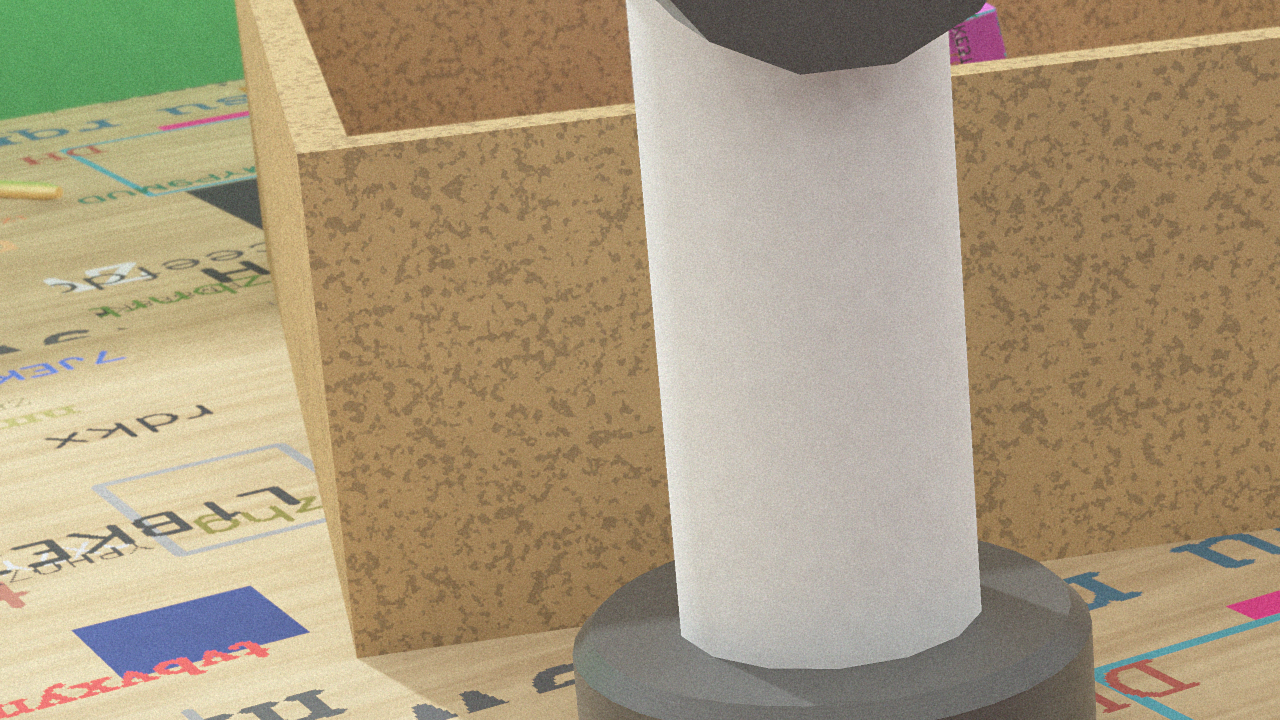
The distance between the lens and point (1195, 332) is 72 centimeters.
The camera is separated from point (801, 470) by 58 centimeters.
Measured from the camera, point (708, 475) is 59 centimeters away.
